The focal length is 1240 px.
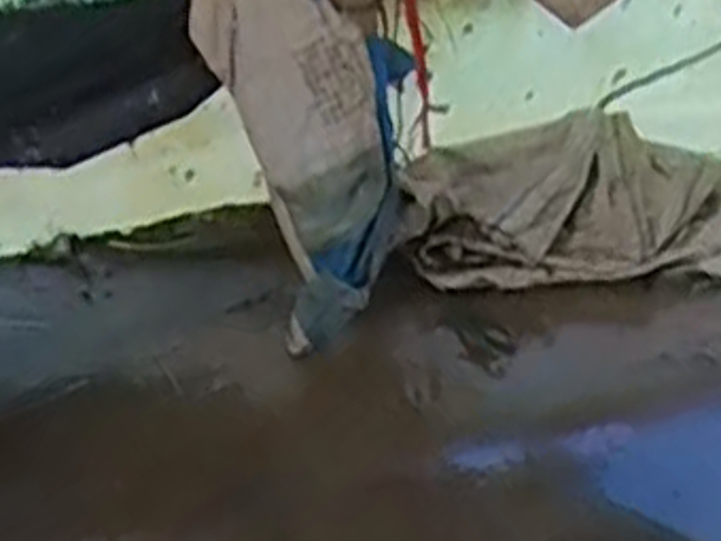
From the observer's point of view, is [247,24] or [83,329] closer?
[247,24]

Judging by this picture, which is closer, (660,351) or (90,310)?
(660,351)

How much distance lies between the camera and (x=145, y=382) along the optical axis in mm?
1291

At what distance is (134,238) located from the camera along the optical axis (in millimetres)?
1460

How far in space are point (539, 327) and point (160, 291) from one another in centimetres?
43.0

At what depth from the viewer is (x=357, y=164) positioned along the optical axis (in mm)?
1267

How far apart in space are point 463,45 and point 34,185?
50.2cm

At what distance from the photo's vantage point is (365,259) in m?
1.263

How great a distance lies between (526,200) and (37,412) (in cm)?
57.4

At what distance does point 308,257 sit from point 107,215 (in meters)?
0.276

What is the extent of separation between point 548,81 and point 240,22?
0.380m

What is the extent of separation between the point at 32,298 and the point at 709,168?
0.799 metres

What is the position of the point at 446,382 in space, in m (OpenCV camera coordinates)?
(0.089, 0.117, 1.289)

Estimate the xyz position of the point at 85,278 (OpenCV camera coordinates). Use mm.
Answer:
(-324, 10, 1450)

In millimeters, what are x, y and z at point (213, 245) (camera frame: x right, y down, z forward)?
(-172, -30, 1439)

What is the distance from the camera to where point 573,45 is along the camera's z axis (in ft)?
4.440

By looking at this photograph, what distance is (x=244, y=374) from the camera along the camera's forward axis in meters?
1.290

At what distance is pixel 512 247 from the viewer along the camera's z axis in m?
1.355

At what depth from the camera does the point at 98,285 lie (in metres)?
1.432

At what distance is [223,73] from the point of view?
1.225 meters

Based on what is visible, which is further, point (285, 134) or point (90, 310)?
point (90, 310)
